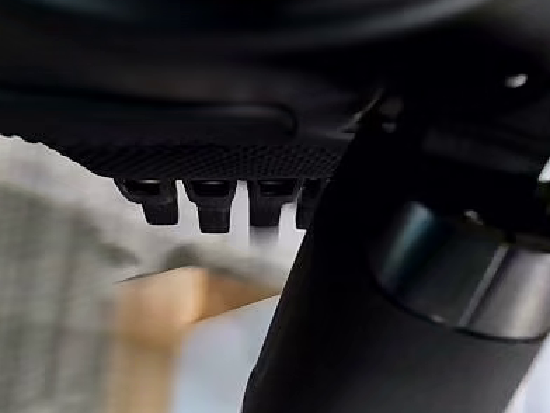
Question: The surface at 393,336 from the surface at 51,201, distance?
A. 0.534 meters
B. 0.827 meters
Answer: A

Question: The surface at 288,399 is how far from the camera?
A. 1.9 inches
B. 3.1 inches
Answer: B

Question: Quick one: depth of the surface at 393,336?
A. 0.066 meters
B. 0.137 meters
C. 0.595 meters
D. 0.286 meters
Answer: A

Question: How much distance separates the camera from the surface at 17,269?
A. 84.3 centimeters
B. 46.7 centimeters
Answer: B

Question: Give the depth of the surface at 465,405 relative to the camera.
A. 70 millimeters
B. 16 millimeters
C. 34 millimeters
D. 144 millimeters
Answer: A

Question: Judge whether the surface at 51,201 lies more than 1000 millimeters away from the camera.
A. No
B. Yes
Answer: A

